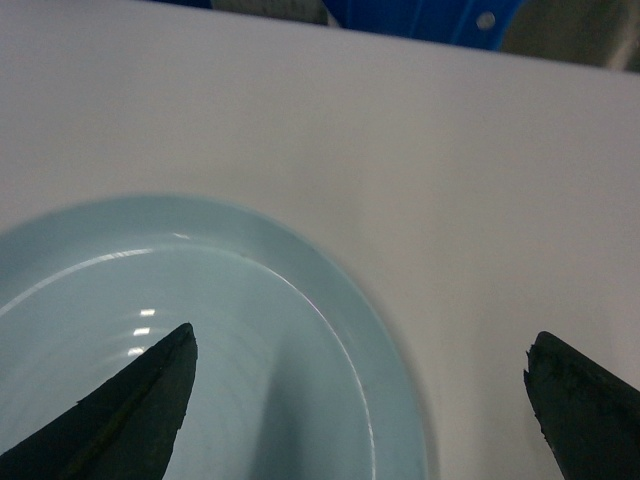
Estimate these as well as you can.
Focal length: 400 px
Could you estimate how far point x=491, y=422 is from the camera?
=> 5.6in.
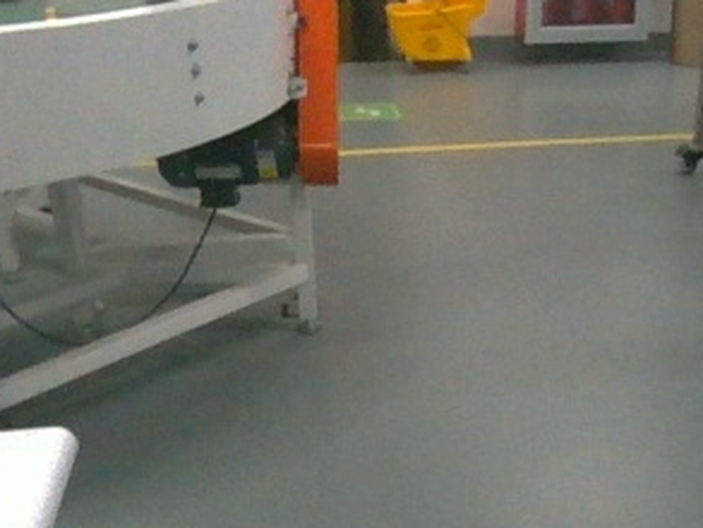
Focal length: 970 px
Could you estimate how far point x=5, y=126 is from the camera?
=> 62.4in.
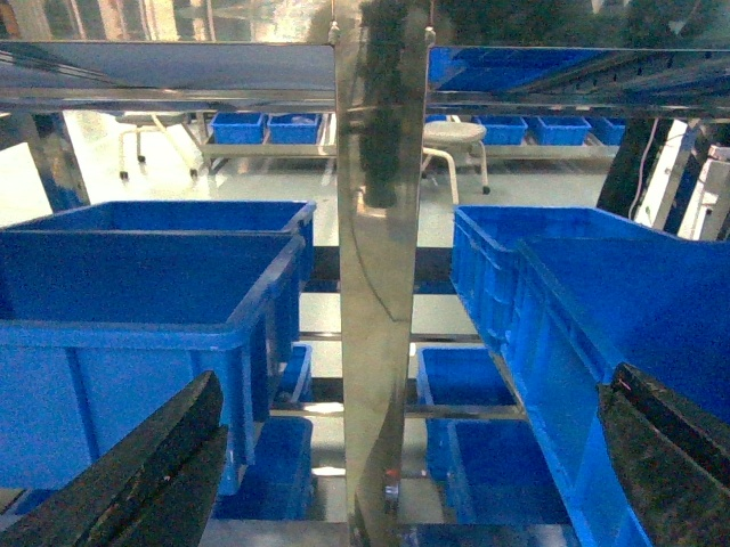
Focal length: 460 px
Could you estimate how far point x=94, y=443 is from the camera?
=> 15.4in.
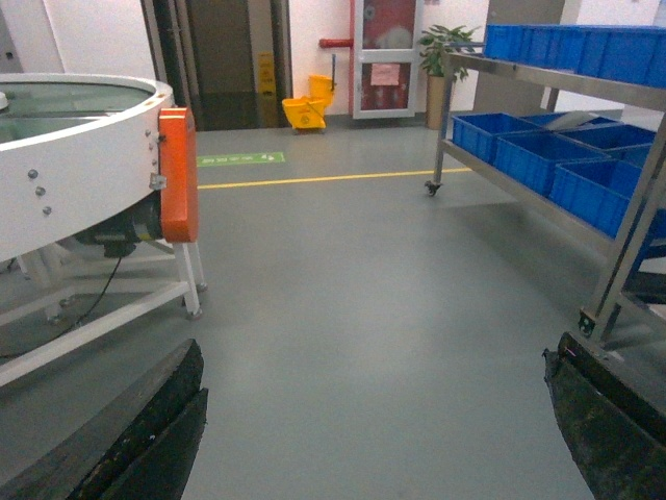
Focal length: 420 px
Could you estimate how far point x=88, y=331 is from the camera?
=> 55.8in.
